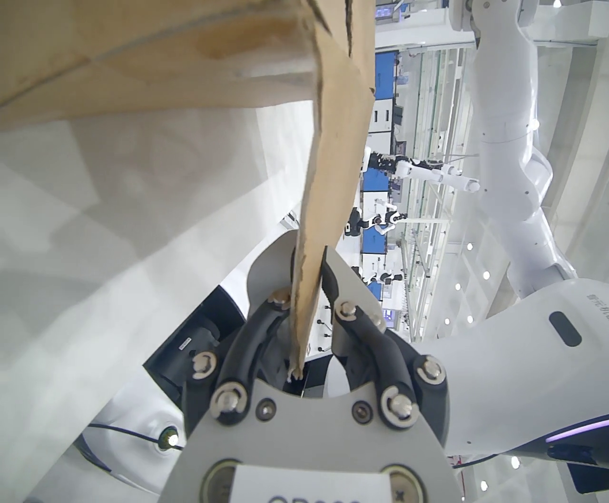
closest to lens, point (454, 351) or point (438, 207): point (454, 351)
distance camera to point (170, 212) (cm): 19.4
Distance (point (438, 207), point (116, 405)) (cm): 734.5
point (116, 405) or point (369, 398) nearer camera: point (369, 398)
